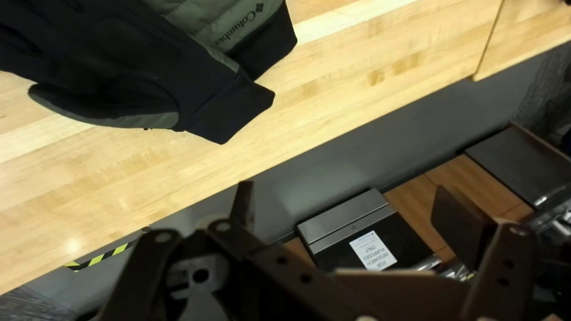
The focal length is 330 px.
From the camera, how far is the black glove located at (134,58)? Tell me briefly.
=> The depth is 0.256 m.
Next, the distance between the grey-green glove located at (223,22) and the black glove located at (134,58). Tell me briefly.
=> About 0.077 m apart.
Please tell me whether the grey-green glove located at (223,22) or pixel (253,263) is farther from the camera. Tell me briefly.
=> The grey-green glove located at (223,22).
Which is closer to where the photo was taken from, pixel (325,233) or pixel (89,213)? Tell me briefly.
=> Pixel (89,213), by the look of it.
